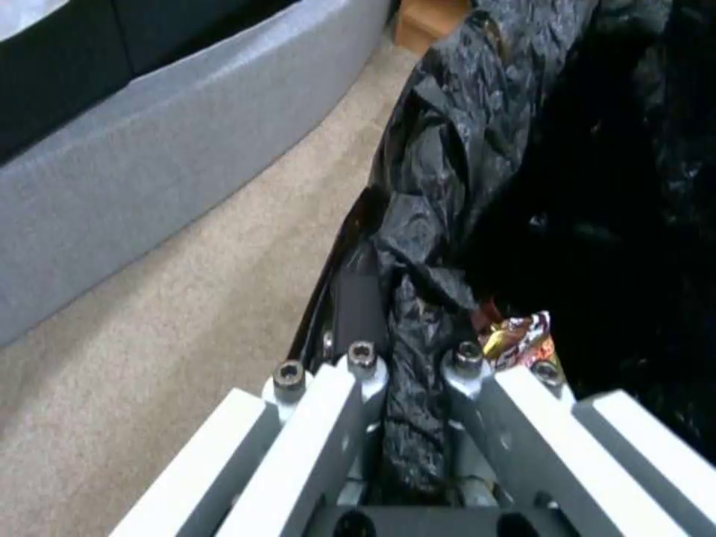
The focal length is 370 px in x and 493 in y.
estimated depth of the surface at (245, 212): 626mm
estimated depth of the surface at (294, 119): 680mm
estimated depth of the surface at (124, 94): 436mm
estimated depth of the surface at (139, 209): 504mm
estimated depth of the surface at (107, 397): 451mm
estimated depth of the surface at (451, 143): 131mm
